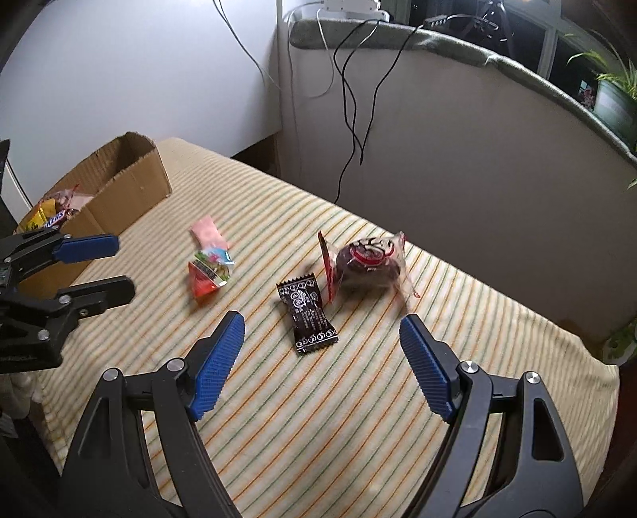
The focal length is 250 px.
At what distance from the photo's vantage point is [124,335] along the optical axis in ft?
0.473

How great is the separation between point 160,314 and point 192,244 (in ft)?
0.236

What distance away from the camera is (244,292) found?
17.6cm

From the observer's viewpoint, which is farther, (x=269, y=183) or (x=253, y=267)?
(x=269, y=183)

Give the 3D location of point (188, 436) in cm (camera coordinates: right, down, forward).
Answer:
(-3.3, 4.6, 4.2)

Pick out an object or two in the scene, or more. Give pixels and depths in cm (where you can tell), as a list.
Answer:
- red-trimmed clear packet (368, 261)
- red egg-shaped snack (209, 273): 16.5 cm
- black sachet (307, 316): 15.6 cm
- cardboard box (131, 187): 19.7 cm

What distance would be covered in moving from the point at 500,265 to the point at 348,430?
0.527m

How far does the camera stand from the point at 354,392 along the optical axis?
0.134 m

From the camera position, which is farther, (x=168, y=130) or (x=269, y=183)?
(x=168, y=130)

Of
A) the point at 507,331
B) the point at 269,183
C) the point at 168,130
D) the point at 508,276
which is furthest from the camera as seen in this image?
the point at 508,276

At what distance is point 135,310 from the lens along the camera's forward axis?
0.524 feet

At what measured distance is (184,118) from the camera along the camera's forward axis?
1.253 feet

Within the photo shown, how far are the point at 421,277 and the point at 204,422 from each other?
19.3 centimetres

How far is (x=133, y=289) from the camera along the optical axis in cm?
11.4

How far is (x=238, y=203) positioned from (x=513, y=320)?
28.0 cm

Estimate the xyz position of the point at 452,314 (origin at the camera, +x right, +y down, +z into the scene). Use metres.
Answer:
(0.101, 0.048, 0.164)

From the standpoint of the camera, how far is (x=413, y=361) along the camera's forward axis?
92mm

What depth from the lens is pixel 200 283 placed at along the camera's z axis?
6.40 inches
